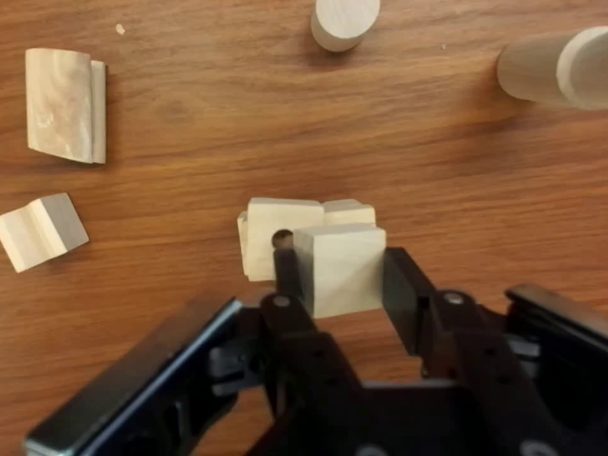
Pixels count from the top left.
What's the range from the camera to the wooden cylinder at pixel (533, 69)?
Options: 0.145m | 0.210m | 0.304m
0.210m
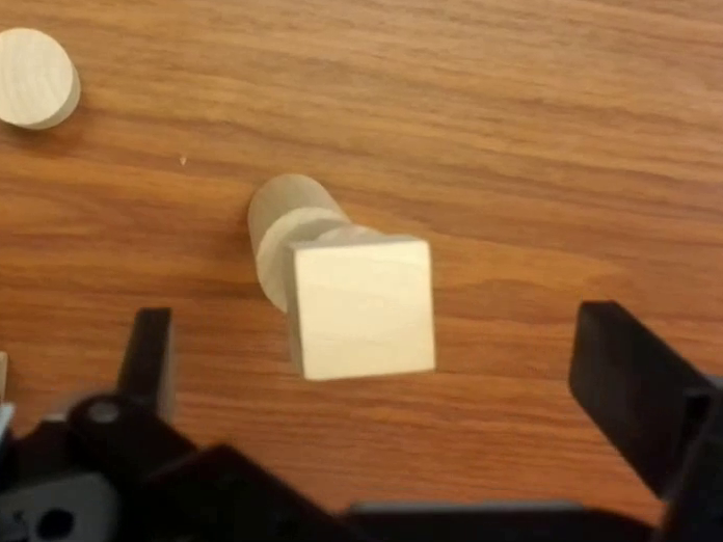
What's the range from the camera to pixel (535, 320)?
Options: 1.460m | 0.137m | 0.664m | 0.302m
0.302m
